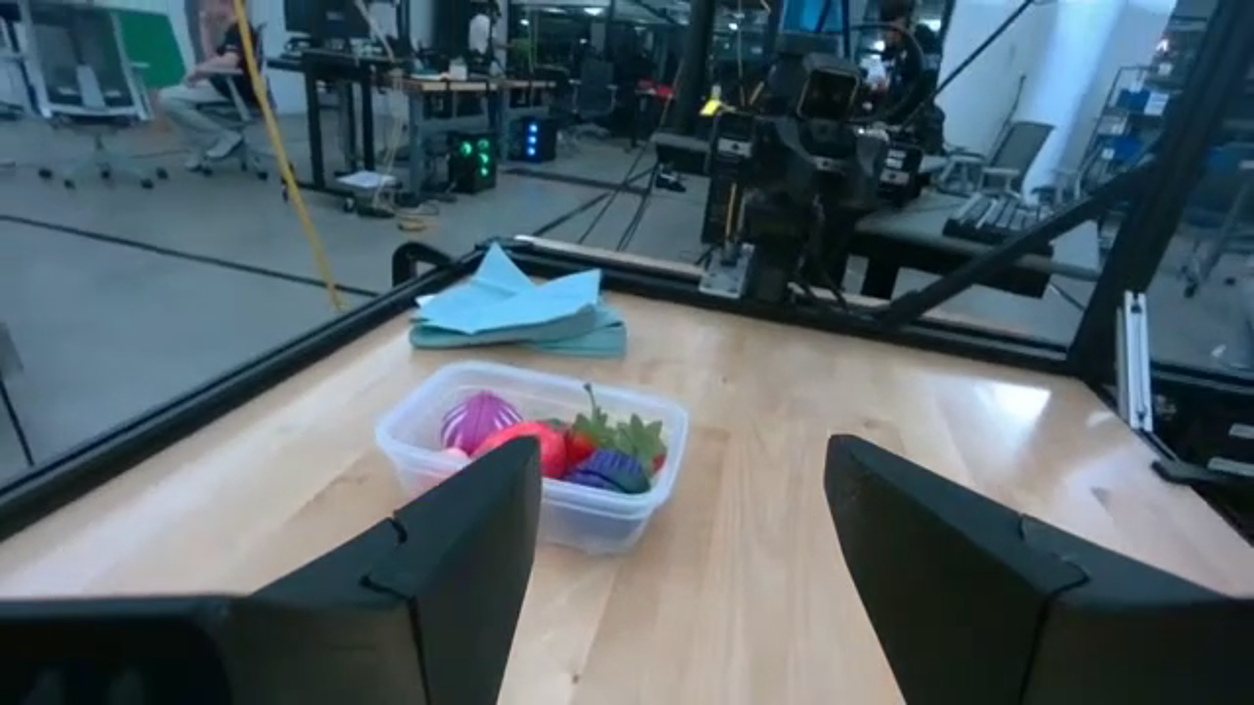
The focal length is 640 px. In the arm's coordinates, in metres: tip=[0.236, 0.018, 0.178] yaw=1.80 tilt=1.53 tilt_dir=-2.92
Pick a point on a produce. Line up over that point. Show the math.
Produce: pixel (484, 414)
Where the gripper would land: below the image
Offset right in the image ~ -0.090 m
Offset up in the image ~ 0.271 m
Image right, in the arm's axes = (cos(yaw), sin(yaw)) = (cos(1.80), sin(1.80)) = (-0.227, 0.974)
Image up, in the arm's axes = (-sin(yaw), cos(yaw)) = (-0.974, -0.227)
Move = offset right * image right + offset up * image up = -0.090 * (-0.227, 0.974) + 0.271 * (-0.974, -0.227) = (-0.244, -0.149) m
Target = tip + move = (0.236, 0.018) + (-0.244, -0.149) = (-0.008, -0.131) m
Length of the move = sqrt((-0.244)**2 + (-0.149)**2) = 0.286 m
Lined up to begin with (within 0.02 m)? 0.286 >= 0.02, so no
